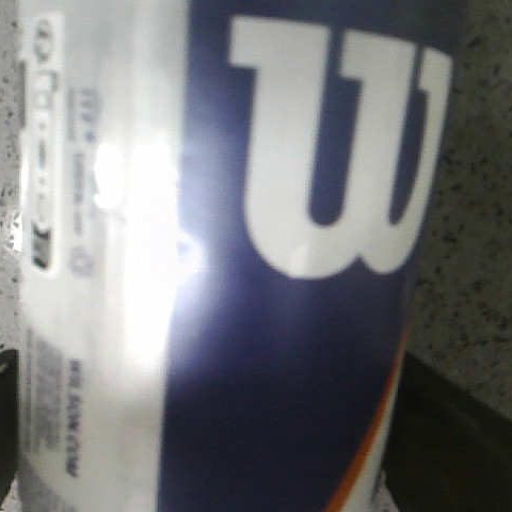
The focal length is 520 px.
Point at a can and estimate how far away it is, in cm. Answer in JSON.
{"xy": [228, 155], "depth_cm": 6.1}
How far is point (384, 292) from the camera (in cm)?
7.4
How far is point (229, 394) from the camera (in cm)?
6.8
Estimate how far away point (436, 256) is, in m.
0.13
